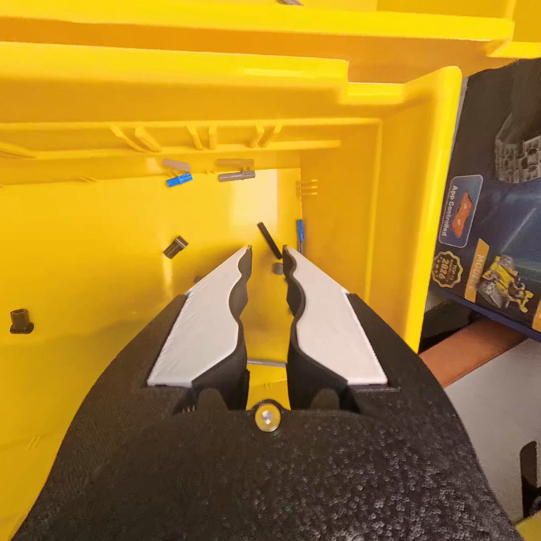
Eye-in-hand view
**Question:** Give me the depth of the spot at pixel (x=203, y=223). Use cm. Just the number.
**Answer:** 15.5

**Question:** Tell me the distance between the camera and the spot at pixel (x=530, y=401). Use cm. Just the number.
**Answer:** 20.3

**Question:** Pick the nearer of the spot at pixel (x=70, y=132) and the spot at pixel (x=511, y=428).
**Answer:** spot at pixel (x=70, y=132)

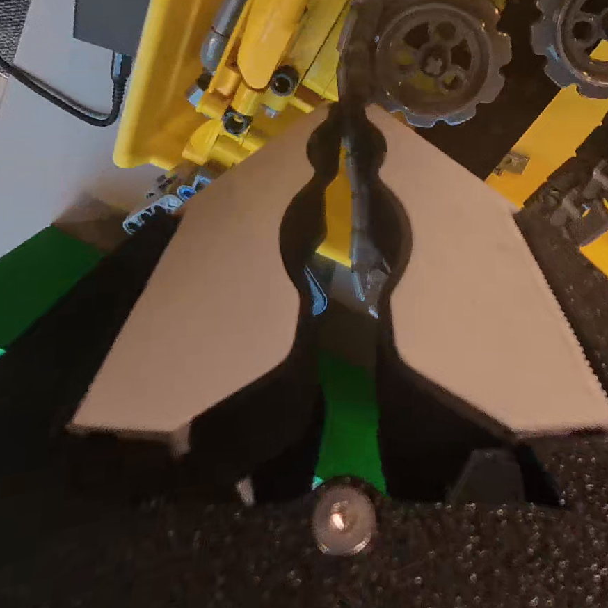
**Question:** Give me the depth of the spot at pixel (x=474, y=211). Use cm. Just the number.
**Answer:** 9.4

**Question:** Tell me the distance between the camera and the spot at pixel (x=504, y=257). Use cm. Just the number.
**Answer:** 8.6

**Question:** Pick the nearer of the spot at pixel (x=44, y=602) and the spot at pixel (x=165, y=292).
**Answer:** spot at pixel (x=44, y=602)

